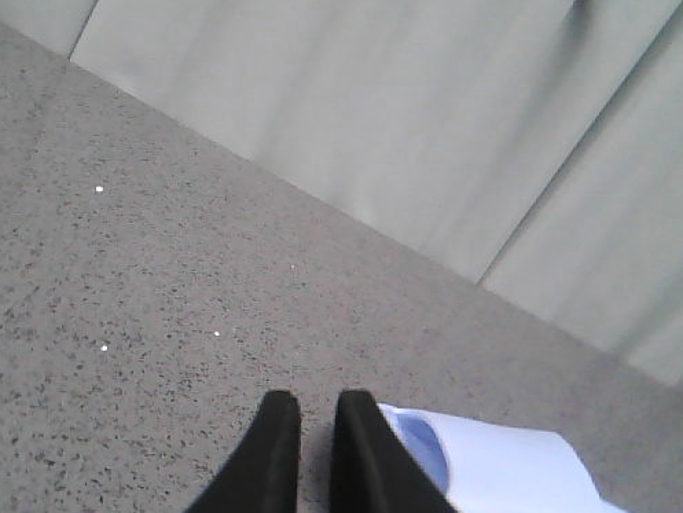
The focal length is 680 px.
Q: I'd like to know the distance between the spot at pixel (62,468) and the spot at pixel (125,55).
A: 21 cm B: 43 cm
A: B
Q: Next: the spot at pixel (62,468) or the spot at pixel (125,55), which is closer to the camera?
A: the spot at pixel (62,468) B: the spot at pixel (125,55)
A: A
Q: Give the depth of the spot at pixel (204,72) relative to the camera.
A: 32 cm B: 59 cm
A: B
Q: Depth-wise, which is further back, the spot at pixel (645,510) or the spot at pixel (410,190)?
A: the spot at pixel (645,510) B: the spot at pixel (410,190)
A: B
Q: i need the depth for the spot at pixel (154,490)
A: 27 cm B: 48 cm
A: A
Q: Between the spot at pixel (204,72) and the spot at pixel (232,352), what's the distance?
A: 32 cm B: 51 cm
A: A
Q: What is the distance between the spot at pixel (645,510) and the spot at pixel (410,190), measured point to point?
A: 33 cm B: 48 cm
A: A
